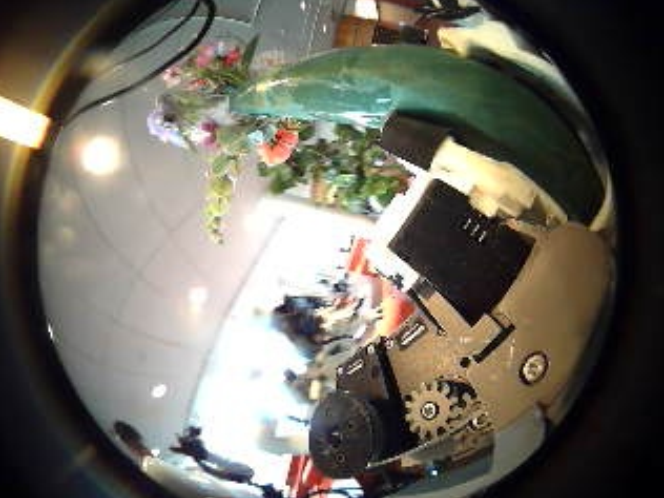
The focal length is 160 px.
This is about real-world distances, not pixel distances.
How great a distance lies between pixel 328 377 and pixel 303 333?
88mm

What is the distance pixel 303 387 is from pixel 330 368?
0.184ft

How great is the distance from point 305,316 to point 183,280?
2.291 m

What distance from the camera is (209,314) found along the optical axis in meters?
2.099

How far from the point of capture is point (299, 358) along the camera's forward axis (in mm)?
229

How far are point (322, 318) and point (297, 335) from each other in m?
0.051

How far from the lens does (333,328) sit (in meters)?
0.242

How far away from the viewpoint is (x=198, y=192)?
5.076 feet

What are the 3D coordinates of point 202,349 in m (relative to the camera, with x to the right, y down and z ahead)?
(-2.182, 1.750, 1.899)

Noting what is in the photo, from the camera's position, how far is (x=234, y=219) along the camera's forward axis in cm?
248.4

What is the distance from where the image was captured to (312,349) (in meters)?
0.232

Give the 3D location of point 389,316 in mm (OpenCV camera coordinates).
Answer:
(443, 516, 1126)

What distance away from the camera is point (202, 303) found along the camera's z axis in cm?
194.5

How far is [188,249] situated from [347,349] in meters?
2.286

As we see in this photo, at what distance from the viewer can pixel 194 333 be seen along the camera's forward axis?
5.702 ft

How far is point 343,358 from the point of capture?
24.7cm

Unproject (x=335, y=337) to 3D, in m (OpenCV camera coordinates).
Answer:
(0.006, 0.148, 0.246)
